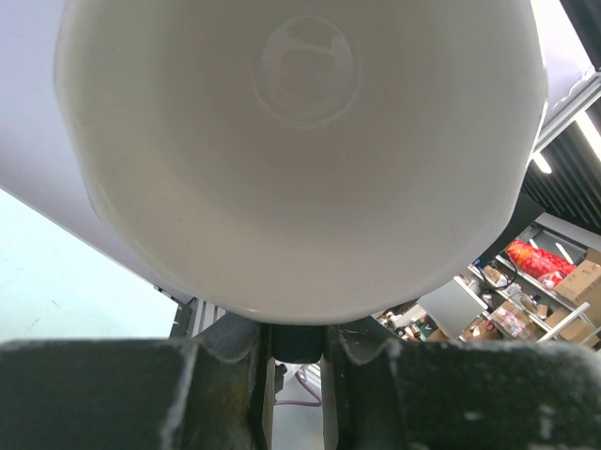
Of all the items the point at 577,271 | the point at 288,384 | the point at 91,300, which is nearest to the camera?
the point at 91,300

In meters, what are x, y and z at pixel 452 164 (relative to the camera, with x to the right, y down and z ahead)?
(0.034, -0.015, 0.084)

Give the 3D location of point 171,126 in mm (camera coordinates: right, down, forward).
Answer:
(-30, -23, 84)

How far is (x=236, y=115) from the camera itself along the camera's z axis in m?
0.10

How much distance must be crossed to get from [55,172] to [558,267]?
4195mm

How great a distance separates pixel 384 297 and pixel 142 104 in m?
0.07

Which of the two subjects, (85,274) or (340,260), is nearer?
(340,260)

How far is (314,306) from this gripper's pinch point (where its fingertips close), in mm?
65

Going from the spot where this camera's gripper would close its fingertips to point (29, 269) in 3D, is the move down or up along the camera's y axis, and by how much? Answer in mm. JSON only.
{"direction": "down", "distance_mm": 41}

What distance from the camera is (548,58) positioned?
0.75 metres

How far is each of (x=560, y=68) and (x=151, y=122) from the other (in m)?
0.94

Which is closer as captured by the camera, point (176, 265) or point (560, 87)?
point (176, 265)

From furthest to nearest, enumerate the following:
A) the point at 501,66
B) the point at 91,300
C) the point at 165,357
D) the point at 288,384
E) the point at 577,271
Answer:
the point at 577,271 > the point at 288,384 > the point at 91,300 > the point at 501,66 > the point at 165,357

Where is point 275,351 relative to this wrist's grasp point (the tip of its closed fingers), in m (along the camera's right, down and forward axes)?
(-0.005, 0.014, -0.054)

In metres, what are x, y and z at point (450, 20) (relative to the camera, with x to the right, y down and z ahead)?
(0.030, -0.043, 0.075)

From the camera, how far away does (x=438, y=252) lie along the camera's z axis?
0.268ft

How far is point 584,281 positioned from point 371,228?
416.3cm

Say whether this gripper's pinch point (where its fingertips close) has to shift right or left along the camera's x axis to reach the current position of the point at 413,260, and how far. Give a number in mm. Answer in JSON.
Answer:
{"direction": "right", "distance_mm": 27}

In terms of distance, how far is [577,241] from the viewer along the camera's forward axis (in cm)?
383.3

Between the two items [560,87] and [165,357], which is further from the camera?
[560,87]

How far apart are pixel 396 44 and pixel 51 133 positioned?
0.72 metres

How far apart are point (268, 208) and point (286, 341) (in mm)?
39

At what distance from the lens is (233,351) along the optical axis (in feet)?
0.22

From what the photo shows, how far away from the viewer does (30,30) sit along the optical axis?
1.888 ft

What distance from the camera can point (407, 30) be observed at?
0.08 m

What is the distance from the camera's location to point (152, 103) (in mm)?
80

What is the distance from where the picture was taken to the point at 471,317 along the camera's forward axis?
1.02 m
